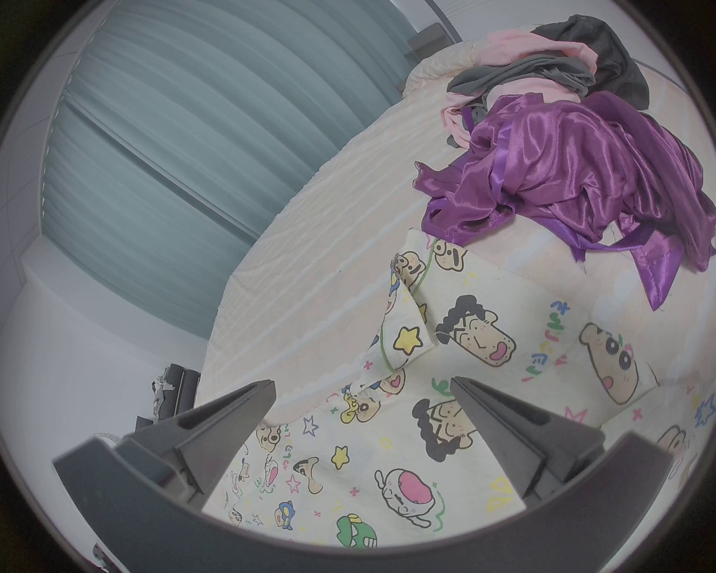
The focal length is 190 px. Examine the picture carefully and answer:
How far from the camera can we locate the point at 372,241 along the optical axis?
0.276 meters

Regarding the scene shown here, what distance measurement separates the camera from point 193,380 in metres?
1.547

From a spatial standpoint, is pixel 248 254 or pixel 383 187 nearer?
pixel 383 187

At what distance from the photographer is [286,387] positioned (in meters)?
0.253

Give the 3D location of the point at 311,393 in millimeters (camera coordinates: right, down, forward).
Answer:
(-56, 131, 215)

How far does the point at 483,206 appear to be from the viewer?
0.491 feet

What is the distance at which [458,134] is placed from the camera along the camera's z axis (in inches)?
8.99

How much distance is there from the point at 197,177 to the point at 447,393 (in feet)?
4.974

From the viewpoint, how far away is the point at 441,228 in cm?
16.5

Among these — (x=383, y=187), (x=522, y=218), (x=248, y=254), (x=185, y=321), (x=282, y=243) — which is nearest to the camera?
(x=522, y=218)

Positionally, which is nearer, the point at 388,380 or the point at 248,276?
the point at 388,380

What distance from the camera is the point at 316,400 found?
0.672 ft

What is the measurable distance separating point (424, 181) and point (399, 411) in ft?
0.912

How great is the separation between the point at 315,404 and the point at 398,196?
1.033ft

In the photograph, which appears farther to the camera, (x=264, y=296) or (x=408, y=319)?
(x=264, y=296)

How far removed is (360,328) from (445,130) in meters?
0.395

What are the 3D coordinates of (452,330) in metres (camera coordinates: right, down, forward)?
(0.072, 0.033, 0.136)

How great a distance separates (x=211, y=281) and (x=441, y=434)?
1.827 metres

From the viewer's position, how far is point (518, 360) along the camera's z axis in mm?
93

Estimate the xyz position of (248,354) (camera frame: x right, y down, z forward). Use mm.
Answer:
(-246, 155, 390)

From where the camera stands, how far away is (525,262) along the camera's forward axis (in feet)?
0.412

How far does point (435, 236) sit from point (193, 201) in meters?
1.501

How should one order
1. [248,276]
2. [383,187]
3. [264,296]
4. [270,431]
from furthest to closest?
1. [248,276]
2. [264,296]
3. [383,187]
4. [270,431]
